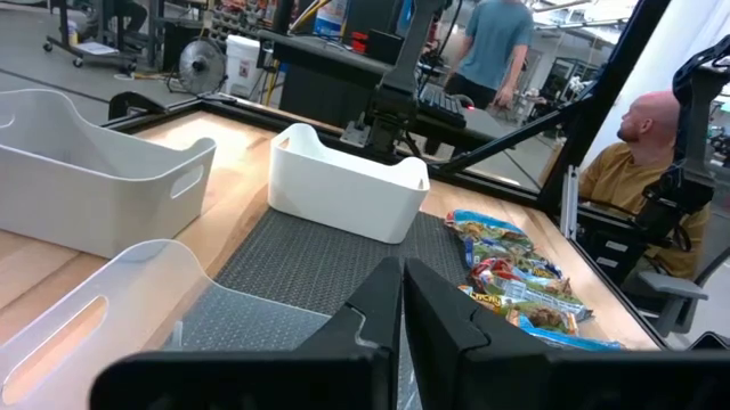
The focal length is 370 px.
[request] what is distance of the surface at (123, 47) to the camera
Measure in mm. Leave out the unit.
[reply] 3479
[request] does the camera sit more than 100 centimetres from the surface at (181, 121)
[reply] no
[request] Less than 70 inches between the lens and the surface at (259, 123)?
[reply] yes
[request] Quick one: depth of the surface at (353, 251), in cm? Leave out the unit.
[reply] 43.6
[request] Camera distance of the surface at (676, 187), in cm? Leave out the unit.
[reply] 72.6
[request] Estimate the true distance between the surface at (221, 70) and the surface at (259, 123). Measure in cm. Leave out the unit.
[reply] 305.3
